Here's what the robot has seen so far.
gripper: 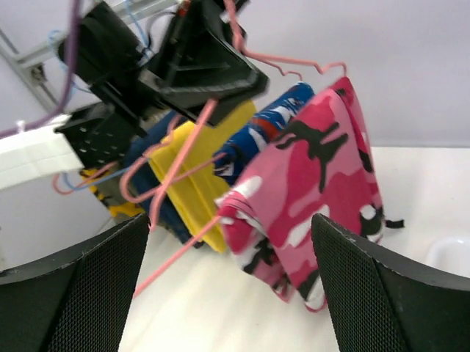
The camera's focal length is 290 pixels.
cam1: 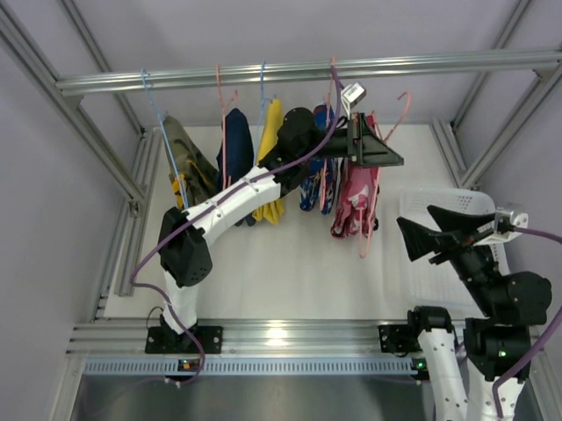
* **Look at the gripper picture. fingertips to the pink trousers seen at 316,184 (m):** 0.214
